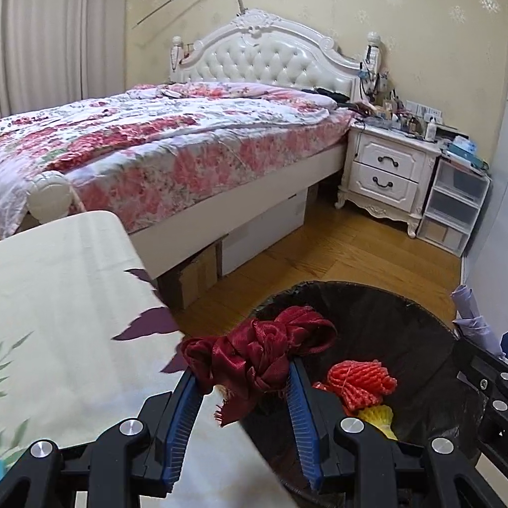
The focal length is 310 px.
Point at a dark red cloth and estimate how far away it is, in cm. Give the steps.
Position in the image: (248, 361)
Endpoints: (247, 319), (284, 389)
Apparent span = √((284 − 247)² + (389 − 319)²) = 79 px
Physical span ≈ 3.0 cm
Depth = focal length × physical span ÷ apparent span = 310 × 3.0 ÷ 79 = 11.8 cm
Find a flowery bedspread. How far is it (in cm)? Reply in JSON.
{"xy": [143, 153], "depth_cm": 64.5}
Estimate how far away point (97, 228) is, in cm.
31.4
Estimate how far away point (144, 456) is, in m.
0.067
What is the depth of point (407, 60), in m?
1.336
